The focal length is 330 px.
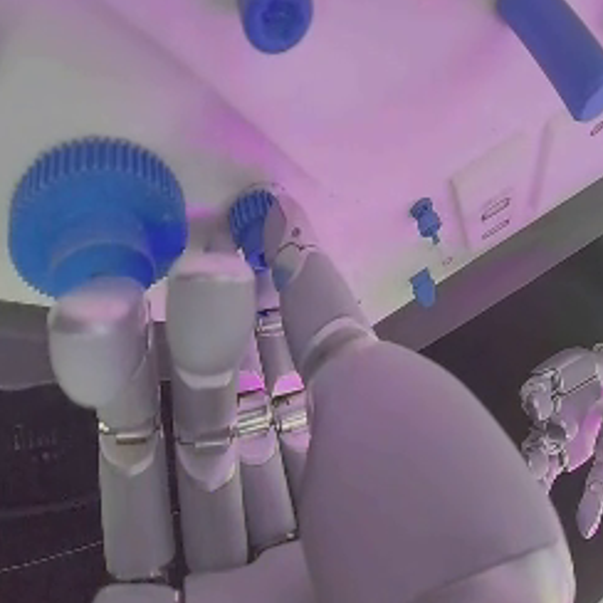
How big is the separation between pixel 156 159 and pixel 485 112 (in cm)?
12.9

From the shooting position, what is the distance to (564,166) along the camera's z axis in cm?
18.4

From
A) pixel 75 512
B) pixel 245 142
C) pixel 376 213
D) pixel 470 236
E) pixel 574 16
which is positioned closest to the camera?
pixel 574 16

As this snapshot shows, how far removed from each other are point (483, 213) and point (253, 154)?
16.6cm

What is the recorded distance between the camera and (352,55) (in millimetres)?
82

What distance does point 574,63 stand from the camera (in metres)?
0.055

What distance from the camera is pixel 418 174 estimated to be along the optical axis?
0.498ft

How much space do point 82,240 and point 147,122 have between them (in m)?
0.032

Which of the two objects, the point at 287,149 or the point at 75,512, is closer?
the point at 287,149

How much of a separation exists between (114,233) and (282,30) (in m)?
0.066

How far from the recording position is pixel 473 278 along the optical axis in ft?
1.210

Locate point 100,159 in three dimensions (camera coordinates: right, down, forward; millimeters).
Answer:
(-57, -32, 83)

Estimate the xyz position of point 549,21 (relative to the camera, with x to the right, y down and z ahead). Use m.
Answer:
(0.059, -0.059, 0.058)

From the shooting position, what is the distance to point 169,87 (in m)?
0.082

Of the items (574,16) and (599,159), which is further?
(599,159)

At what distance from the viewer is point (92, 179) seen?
82 mm

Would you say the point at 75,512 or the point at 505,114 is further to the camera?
the point at 75,512

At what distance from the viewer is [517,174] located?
177mm

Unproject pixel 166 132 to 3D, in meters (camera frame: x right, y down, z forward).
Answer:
(-0.041, -0.041, 0.093)

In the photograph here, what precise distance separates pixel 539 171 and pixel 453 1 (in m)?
0.163

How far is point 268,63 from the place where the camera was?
75 mm

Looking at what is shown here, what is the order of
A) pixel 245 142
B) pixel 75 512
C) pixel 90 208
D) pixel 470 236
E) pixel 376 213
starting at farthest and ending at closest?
1. pixel 75 512
2. pixel 470 236
3. pixel 376 213
4. pixel 245 142
5. pixel 90 208

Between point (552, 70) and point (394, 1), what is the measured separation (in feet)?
0.141
